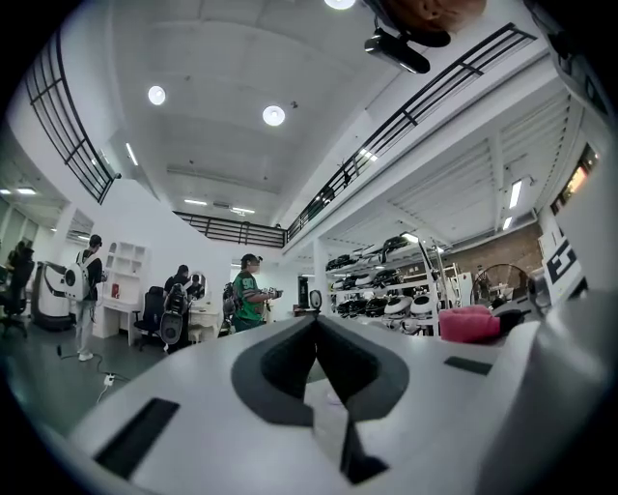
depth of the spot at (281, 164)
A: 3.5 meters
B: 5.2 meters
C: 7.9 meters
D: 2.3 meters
B
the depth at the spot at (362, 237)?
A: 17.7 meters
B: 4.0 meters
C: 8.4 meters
B
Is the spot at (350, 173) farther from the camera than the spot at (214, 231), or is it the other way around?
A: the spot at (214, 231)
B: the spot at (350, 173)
A
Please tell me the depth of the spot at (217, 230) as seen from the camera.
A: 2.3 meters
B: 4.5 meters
B
